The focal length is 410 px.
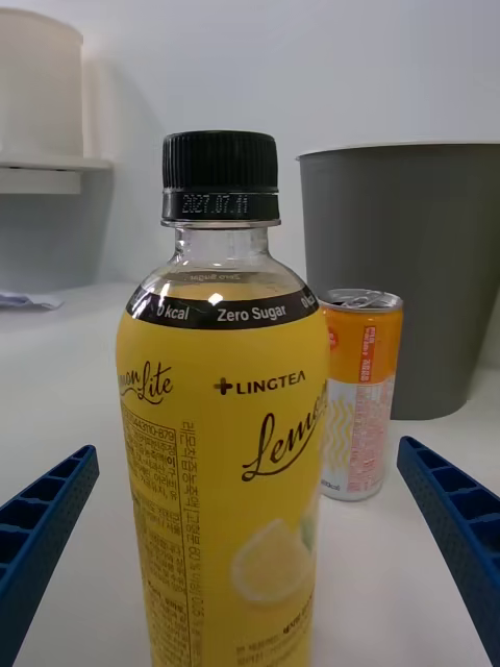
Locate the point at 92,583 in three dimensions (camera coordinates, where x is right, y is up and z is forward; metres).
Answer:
(-0.083, -0.132, 0.215)

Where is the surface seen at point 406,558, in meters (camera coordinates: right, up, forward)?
(0.090, -0.127, 0.229)

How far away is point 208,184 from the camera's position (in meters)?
0.10

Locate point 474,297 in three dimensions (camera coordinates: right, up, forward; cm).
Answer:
(18.7, 3.0, 33.5)

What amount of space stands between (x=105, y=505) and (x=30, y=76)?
0.84 meters

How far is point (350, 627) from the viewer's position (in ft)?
0.63

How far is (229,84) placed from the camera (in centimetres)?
64.2

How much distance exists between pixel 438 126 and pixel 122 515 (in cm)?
50.2

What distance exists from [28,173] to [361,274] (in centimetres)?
84.0

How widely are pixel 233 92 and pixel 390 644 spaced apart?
0.70 metres

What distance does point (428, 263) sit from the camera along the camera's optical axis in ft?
1.03

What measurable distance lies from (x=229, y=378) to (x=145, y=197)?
83.3cm

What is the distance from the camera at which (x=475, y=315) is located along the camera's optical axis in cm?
34.6

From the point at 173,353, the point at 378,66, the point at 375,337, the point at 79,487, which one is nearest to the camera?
the point at 173,353

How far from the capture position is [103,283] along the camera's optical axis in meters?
0.94

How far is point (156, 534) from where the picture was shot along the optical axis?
0.12m

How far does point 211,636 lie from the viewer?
4.90 inches

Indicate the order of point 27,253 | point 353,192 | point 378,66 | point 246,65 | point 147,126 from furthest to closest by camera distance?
point 27,253 → point 147,126 → point 246,65 → point 378,66 → point 353,192

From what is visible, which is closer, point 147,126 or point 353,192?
point 353,192

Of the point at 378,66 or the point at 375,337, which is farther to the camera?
the point at 378,66

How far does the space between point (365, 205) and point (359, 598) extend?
257mm

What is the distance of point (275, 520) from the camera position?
114mm

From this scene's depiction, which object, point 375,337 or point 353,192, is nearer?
point 375,337
